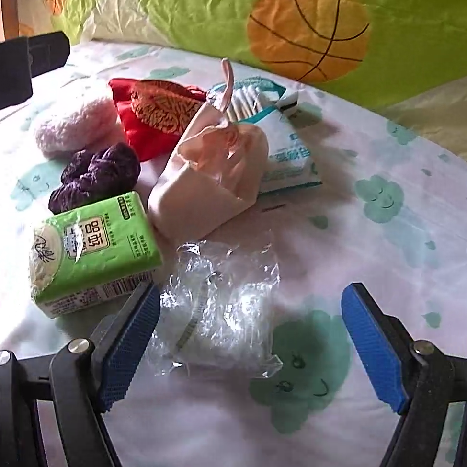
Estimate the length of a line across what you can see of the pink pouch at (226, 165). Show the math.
True size ≈ 5.9 cm
Edge pixels: (179, 140), (259, 184)
Size in pixels = sqrt((259 - 179)^2 + (184 - 140)^2) = 91 px
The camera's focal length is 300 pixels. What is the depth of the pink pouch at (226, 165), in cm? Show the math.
Depth = focal length * true size / size in pixels = 300 * 5.9 / 91 = 19.5 cm
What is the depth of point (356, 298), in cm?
10.8
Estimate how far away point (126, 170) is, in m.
0.168
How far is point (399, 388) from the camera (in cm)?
6.2
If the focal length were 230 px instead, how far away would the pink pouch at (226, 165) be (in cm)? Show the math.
Depth = focal length * true size / size in pixels = 230 * 5.9 / 91 = 14.9 cm
